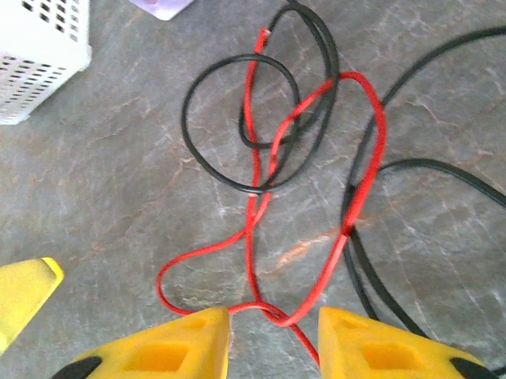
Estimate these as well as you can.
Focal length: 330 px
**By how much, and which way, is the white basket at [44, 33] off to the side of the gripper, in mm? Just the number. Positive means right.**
-199

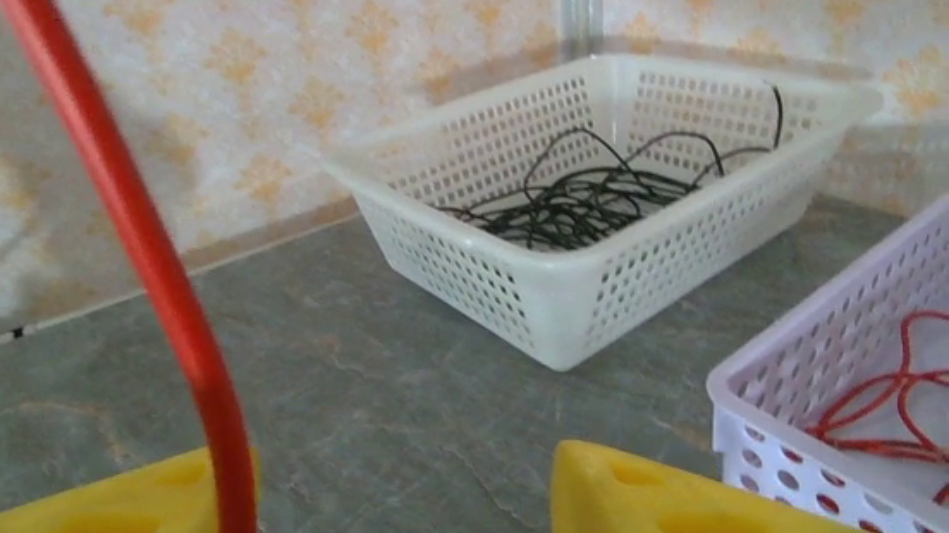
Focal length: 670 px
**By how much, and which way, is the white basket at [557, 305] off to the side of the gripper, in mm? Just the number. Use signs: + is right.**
81

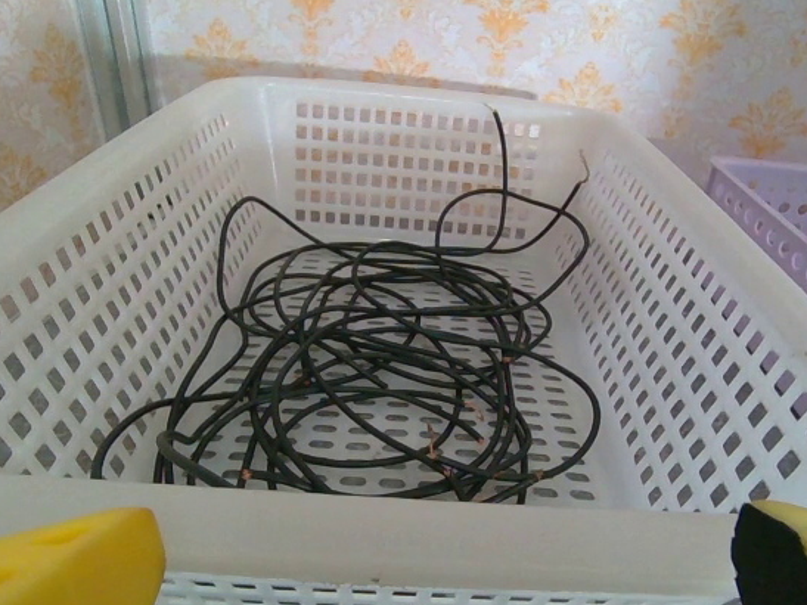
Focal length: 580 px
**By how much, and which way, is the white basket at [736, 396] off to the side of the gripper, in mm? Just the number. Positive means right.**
100

